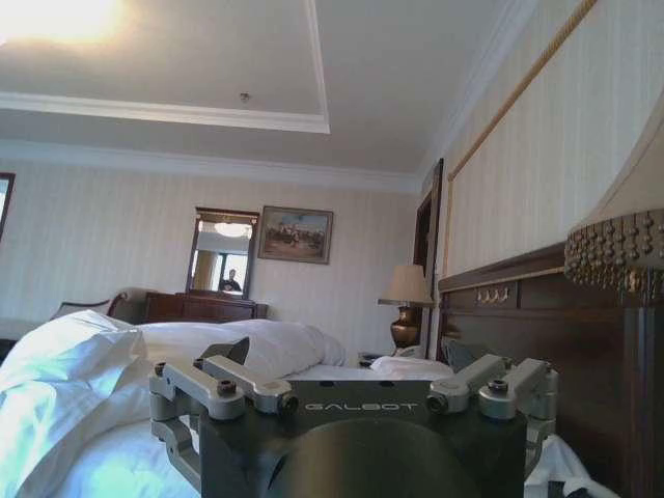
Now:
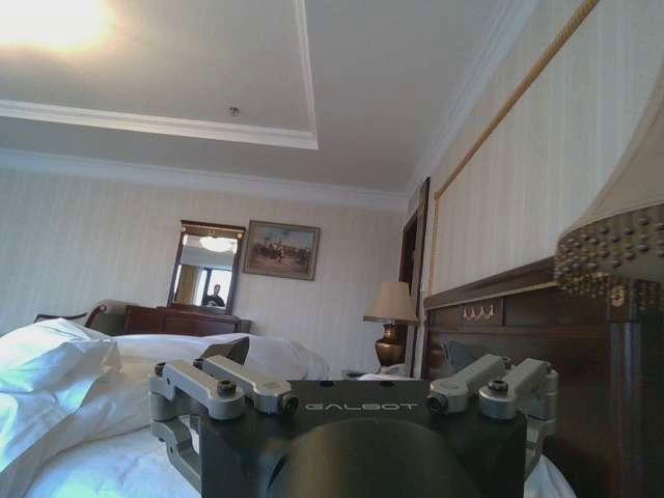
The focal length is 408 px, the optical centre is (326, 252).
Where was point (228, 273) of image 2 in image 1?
[244, 258]
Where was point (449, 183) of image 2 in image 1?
[463, 164]
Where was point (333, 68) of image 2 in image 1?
[344, 51]
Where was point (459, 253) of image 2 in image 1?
[473, 236]
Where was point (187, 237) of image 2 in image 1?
[202, 223]
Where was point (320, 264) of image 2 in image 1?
[334, 247]
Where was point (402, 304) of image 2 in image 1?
[416, 287]
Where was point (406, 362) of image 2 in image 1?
[421, 344]
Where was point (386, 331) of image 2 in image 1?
[401, 313]
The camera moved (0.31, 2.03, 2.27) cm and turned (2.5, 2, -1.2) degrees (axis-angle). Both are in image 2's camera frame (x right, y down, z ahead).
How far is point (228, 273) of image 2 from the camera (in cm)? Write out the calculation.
Same point in image 1: (244, 258)
Lens distortion: small
With the camera's turn undone = (244, 258) rotated by (-2.5, -2, 1.2) degrees = (229, 274)
Disparity in x = 229 - 228 = 1 px, too small to triangulate
Depth by eye ≈ 447.2 cm
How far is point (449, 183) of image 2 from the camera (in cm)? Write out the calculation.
Same point in image 1: (463, 164)
Lens distortion: small
With the camera's turn undone = (463, 164) rotated by (-2.5, -2, 1.2) degrees = (448, 186)
Disparity in y = 186 - 183 = 3 px, too small to triangulate
Depth by eye ≈ 269.9 cm
